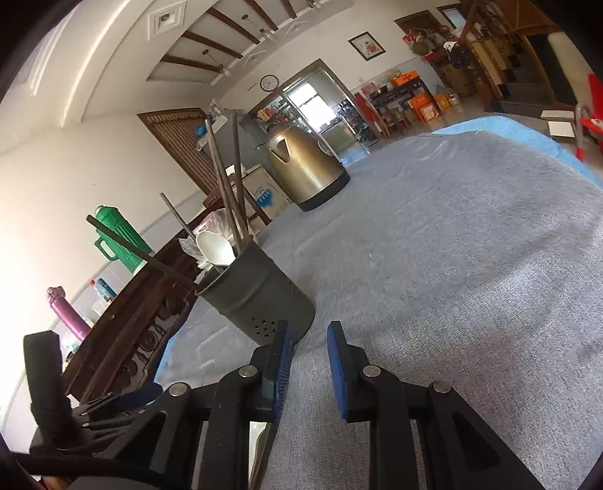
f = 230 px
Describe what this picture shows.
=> A tilted view from a gripper shows a table covered in grey cloth with a utensil holder and a metallic kettle on it, inside a home with a staircase and a wall clock in the background.
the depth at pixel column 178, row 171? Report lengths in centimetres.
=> 222 centimetres.
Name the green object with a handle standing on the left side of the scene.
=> It is a green plastic jug or pitcher.
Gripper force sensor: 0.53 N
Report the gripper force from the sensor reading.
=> The gripper force reads 0.53 N.
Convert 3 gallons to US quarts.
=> Three US gallons is 12 quarts.
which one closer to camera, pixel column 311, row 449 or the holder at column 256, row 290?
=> Pixel column 311, row 449.
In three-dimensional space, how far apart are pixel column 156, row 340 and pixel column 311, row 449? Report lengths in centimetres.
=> 60 centimetres.
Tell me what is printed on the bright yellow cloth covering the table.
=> The cloth is grey, not yellow.
